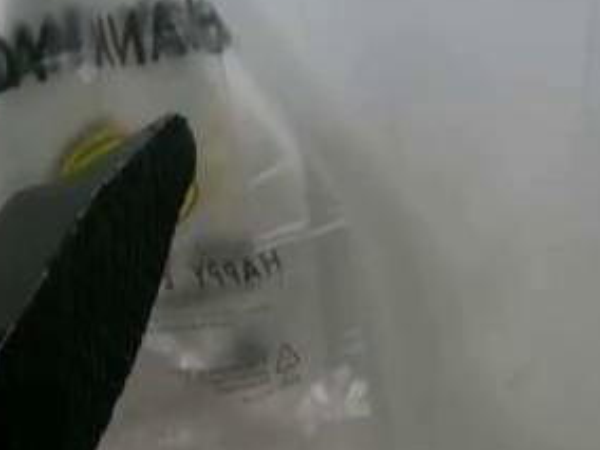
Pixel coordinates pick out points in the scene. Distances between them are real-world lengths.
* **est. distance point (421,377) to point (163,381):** 227 mm
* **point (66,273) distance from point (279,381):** 474 mm
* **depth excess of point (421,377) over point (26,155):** 99 mm
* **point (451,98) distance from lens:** 547 mm
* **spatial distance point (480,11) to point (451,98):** 58 mm
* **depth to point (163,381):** 571 mm
